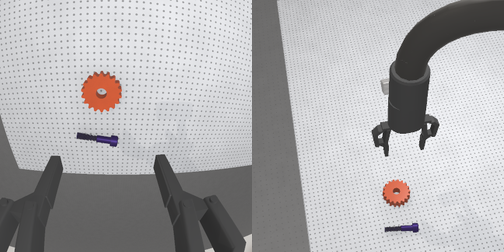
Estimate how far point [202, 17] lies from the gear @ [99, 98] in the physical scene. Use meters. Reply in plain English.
Around 0.196m, point to point.
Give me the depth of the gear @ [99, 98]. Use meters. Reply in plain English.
It's roughly 0.232m from the lens.
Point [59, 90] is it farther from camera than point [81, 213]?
No
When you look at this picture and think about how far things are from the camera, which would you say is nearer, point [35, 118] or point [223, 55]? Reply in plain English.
I'd say point [223, 55].
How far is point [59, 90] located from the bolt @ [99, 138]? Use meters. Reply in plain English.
Best guess: 0.100m.
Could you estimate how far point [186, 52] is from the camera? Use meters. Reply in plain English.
It's 0.222m away.
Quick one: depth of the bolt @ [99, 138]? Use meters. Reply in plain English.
Somewhere near 0.270m.
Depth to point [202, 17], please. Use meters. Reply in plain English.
Roughly 0.195m.
